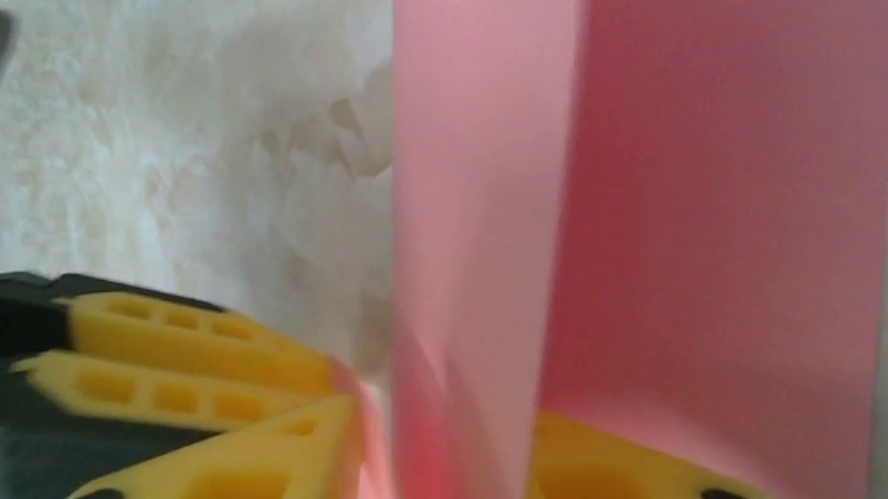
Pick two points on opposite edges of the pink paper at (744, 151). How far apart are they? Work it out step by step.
Actual size: about 4.4 cm
Edge pixels: (576, 137), (887, 163)
Apparent size = sqrt((887 - 576)^2 + (163 - 137)^2) = 312 px
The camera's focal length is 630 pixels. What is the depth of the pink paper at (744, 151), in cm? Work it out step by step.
Depth = focal length * actual size / apparent size = 630 * 4.4 / 312 = 8.9 cm
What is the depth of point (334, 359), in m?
0.159
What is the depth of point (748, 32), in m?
0.088
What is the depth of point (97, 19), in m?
0.287
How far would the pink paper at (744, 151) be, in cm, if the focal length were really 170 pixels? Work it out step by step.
Depth = focal length * actual size / apparent size = 170 * 4.4 / 312 = 2.4 cm
